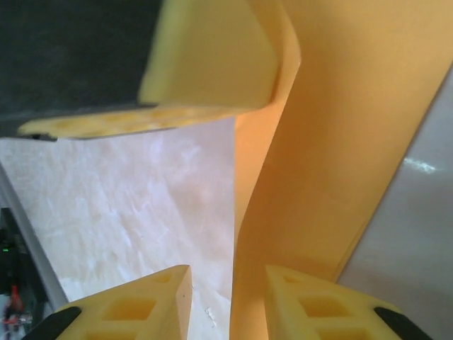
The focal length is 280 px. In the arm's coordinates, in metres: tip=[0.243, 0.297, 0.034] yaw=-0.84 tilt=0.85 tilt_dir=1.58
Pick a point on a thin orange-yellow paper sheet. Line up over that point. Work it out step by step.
Thin orange-yellow paper sheet: at (378, 57)
Where the gripper would land: (264, 265)
Gap right in the image ≈ 0.044 m
Gap up in the image ≈ 0.071 m
Image right, in the arm's axes = (cos(yaw), sin(yaw)) = (cos(-0.84), sin(-0.84)) = (0.667, -0.745)
Image up, in the arm's axes = (-sin(yaw), cos(yaw)) = (0.745, 0.667)
Move = gap right × image right + gap up × image up = 0.044 × (0.667, -0.745) + 0.071 × (0.745, 0.667) = (0.082, 0.015) m
New position = tip + move = (0.243, 0.297) + (0.082, 0.015) = (0.325, 0.312) m
Length of the move = √(0.082² + 0.015²) = 0.083 m
Lined up to begin with (within 0.02 m)? 0.083 ≥ 0.02, so no
